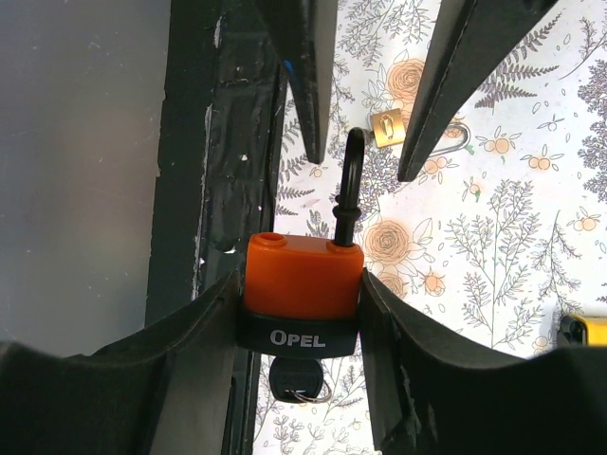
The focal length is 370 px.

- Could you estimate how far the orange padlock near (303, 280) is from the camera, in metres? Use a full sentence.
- The scene depth at the orange padlock near (303, 280) is 0.130 m.
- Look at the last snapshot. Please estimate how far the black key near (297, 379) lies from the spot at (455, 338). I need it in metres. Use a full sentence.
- From the black key near (297, 379) to the spot at (455, 338) it is 0.084 m.
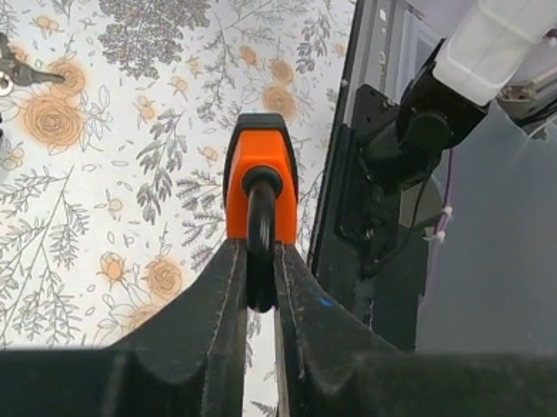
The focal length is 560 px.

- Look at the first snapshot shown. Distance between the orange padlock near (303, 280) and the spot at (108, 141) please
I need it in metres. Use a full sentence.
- The orange padlock near (303, 280) and the spot at (108, 141) sit about 0.363 m from each other.
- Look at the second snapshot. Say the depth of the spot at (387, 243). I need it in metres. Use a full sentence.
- The z-distance from the camera to the spot at (387, 243) is 0.544 m.
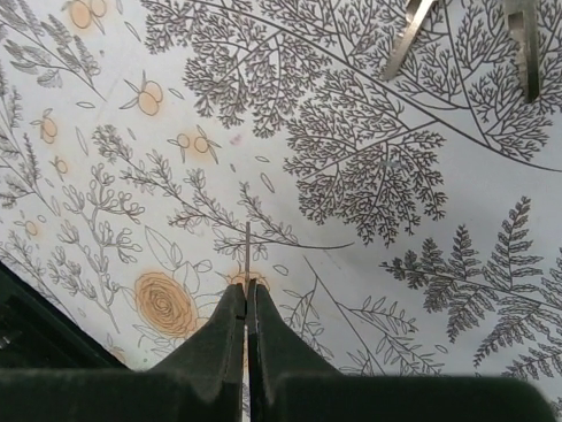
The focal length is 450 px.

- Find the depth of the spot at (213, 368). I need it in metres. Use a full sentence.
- Seen from the camera, the spot at (213, 368) lies at a depth of 0.078 m.
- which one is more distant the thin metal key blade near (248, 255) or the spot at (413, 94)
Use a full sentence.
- Of the thin metal key blade near (248, 255) and the spot at (413, 94), the more distant from the viewpoint is the thin metal key blade near (248, 255).
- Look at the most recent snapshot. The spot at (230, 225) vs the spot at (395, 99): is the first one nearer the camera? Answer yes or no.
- no
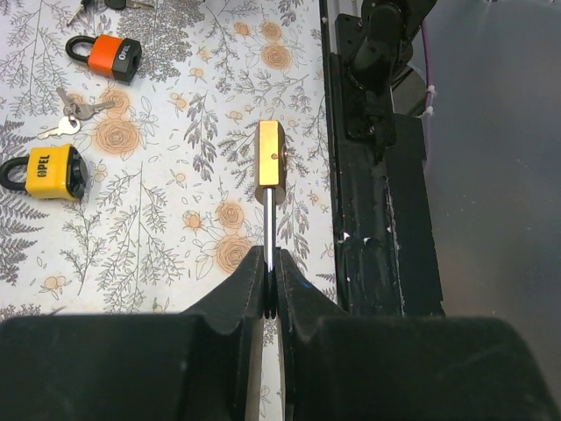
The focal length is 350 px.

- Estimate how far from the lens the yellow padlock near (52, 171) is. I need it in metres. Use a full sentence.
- The z-distance from the camera to the yellow padlock near (52, 171) is 0.296 m.
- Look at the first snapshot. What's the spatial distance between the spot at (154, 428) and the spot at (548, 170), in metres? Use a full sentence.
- Going straight from the spot at (154, 428) to the spot at (548, 170) covers 0.348 m.
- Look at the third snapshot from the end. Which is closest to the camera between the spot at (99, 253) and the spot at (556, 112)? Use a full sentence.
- In the depth comparison of the spot at (99, 253) and the spot at (556, 112), the closer one is the spot at (99, 253).
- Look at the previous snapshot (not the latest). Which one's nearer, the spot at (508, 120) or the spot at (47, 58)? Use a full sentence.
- Comparing the spot at (508, 120) and the spot at (47, 58), the smaller distance from the camera belongs to the spot at (508, 120).
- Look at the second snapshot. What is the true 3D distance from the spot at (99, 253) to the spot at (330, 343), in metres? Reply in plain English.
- Straight-line distance, the spot at (99, 253) to the spot at (330, 343): 0.332 m.
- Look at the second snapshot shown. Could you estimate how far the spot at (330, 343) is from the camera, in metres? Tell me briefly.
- The spot at (330, 343) is at a depth of 0.082 m.
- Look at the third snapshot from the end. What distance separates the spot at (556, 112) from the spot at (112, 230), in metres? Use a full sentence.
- The 3D distance between the spot at (556, 112) and the spot at (112, 230) comes to 0.654 m.
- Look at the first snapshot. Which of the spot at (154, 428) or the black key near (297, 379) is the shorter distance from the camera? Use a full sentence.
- Of the spot at (154, 428) and the black key near (297, 379), nearest the camera position is the spot at (154, 428).
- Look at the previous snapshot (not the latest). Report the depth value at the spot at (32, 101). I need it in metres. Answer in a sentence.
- The distance from the camera to the spot at (32, 101) comes out to 0.220 m.
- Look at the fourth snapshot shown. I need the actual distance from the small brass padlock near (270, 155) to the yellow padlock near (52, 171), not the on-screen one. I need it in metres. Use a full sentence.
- The small brass padlock near (270, 155) and the yellow padlock near (52, 171) are 0.256 m apart.
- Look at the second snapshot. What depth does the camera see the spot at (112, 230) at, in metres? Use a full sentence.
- From the lens, the spot at (112, 230) is about 0.399 m away.
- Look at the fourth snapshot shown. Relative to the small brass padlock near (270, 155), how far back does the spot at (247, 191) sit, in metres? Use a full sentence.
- The extra depth of the spot at (247, 191) over the small brass padlock near (270, 155) is 0.243 m.
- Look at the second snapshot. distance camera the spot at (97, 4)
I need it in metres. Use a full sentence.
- Measured from the camera, the spot at (97, 4) is 0.464 m away.
